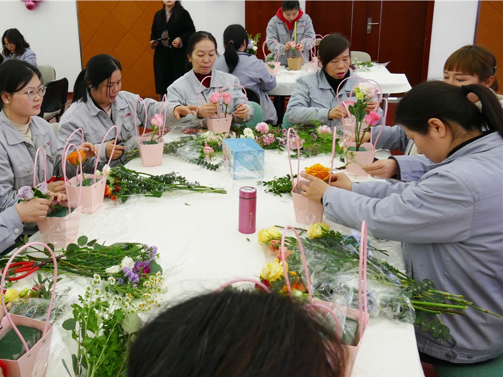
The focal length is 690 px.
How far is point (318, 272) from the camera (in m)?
2.106
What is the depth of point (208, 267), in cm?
228.4
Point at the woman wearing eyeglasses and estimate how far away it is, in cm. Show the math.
Position in the image: (22, 131)
Edges: (11, 60), (30, 184)
Size in pixels = sqrt((30 - 11)**2 + (184 - 60)**2) = 125 px
Actual size ~ 54.5 cm
Depth = focal length * actual size / size in pixels = 690 * 54.5 / 125 = 300.8 cm
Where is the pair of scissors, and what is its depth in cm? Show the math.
Position in the image: (26, 268)
Edges: (7, 278), (52, 259)
Size in pixels = sqrt((52 - 7)**2 + (278 - 259)**2) = 49 px
Actual size ~ 15.6 cm
Depth = focal length * actual size / size in pixels = 690 * 15.6 / 49 = 219.7 cm
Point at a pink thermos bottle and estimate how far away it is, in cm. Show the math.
Position in the image: (247, 210)
Edges: (246, 233), (248, 186)
Size in pixels = sqrt((248 - 246)**2 + (233 - 186)**2) = 47 px
Actual size ~ 16.8 cm
Depth = focal length * actual size / size in pixels = 690 * 16.8 / 47 = 246.6 cm
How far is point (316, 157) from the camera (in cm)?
327.8
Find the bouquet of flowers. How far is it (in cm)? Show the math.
Position in the image: (360, 111)
Edges: (358, 150), (364, 82)
Size in pixels = sqrt((364 - 358)**2 + (150 - 82)**2) = 68 px
Actual size ~ 28.7 cm
Depth = focal length * actual size / size in pixels = 690 * 28.7 / 68 = 291.2 cm
